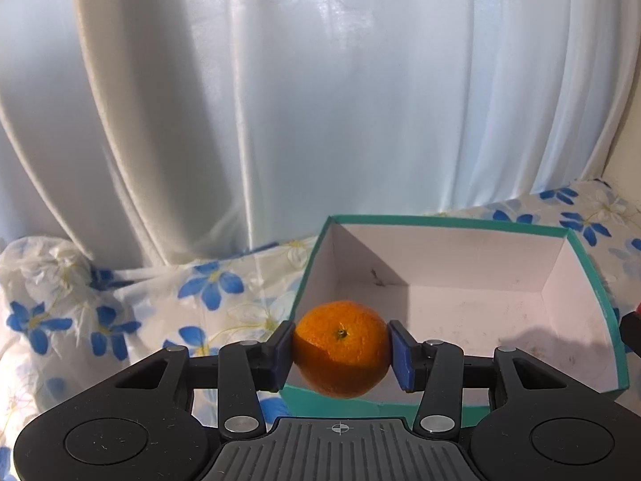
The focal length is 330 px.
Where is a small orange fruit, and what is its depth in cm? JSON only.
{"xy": [341, 342], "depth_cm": 11.8}
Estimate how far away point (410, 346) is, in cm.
10.7
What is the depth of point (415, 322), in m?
0.371
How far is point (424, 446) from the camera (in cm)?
5.4
